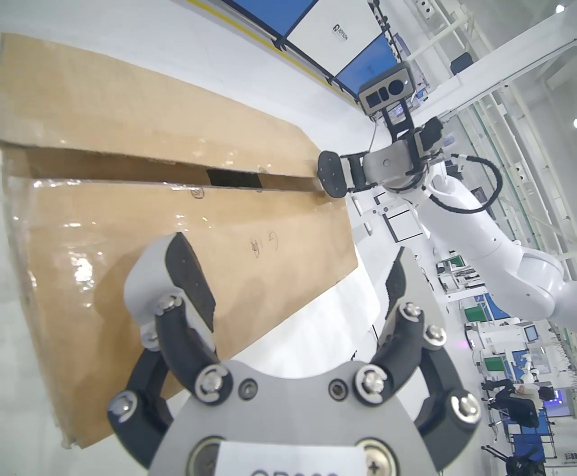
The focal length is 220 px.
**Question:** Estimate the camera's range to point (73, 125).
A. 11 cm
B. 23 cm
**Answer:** A

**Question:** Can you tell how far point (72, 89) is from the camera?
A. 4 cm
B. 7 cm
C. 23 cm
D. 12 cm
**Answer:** D

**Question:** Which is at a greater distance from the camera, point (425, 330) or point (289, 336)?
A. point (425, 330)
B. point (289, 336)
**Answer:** B

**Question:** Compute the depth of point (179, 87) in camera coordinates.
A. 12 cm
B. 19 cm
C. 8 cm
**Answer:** B

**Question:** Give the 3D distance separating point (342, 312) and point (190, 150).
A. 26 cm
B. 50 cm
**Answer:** B

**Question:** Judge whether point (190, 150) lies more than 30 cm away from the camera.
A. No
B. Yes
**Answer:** A

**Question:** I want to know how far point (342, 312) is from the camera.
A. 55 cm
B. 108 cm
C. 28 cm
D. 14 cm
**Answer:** A

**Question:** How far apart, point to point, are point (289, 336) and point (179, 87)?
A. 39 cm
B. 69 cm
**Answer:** A

